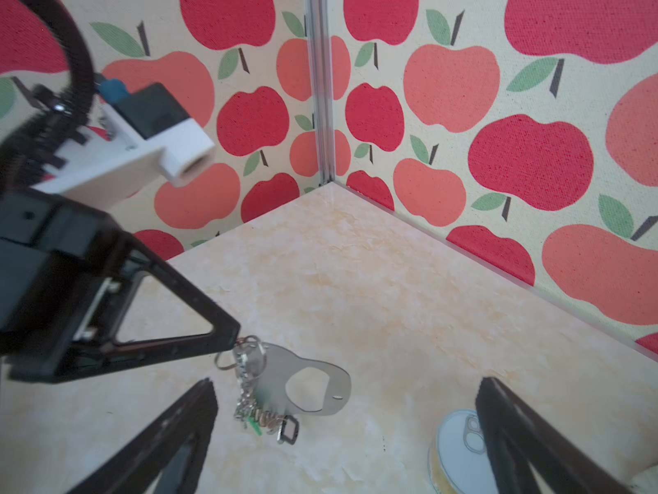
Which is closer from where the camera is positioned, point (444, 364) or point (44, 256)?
point (44, 256)

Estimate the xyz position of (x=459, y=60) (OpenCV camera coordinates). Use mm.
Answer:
(225, -299, 447)

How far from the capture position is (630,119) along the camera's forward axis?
32.4 centimetres

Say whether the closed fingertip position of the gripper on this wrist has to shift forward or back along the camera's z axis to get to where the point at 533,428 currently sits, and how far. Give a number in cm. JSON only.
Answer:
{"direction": "back", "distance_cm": 2.8}

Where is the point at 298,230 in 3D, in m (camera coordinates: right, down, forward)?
(-0.067, -0.038, 0.648)

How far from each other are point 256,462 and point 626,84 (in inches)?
24.48

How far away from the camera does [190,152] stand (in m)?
0.17

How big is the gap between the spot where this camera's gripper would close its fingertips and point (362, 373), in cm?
32.9

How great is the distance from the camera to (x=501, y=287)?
489 millimetres

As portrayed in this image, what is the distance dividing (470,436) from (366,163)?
0.59 metres

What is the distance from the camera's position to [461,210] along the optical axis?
0.56 m

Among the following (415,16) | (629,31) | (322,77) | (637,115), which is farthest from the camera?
(322,77)

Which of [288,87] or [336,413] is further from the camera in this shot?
[288,87]

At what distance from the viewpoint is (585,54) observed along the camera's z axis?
13.01 inches

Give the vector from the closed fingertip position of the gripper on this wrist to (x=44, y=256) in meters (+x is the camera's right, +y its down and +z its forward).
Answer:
(-0.108, -0.044, 0.011)

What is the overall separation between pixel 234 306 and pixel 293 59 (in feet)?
1.78

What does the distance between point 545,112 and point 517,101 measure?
0.04 metres

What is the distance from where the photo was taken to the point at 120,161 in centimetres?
14.5

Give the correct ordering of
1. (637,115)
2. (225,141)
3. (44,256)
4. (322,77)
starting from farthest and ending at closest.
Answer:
(322,77), (225,141), (637,115), (44,256)

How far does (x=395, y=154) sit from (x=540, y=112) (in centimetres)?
29.1

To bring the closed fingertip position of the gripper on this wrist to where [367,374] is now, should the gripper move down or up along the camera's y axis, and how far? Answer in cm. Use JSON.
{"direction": "down", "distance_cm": 12.2}

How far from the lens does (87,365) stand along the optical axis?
0.441 feet

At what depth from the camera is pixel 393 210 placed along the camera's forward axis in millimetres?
715

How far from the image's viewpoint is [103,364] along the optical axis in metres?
0.14

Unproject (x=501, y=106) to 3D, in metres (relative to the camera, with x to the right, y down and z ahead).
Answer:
(0.285, -0.216, 0.428)

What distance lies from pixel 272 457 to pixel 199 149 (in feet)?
1.09

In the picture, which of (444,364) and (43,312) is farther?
(444,364)
